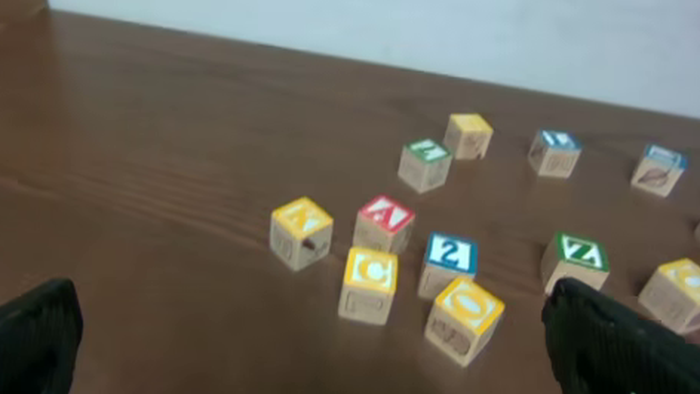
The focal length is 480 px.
Image vertical correction to aim the fingers at the block at column 469, row 308:
down
gripper advance needed to reach the block at column 469, row 308 (metres):
0.124
range to the wooden cube at column 682, row 296 from gripper tips (metres):
0.303
the block at column 469, row 308 horizontal side vs hand:
right
measured fingertip distance to the yellow-faced cube at column 469, row 134 (metres):
0.365
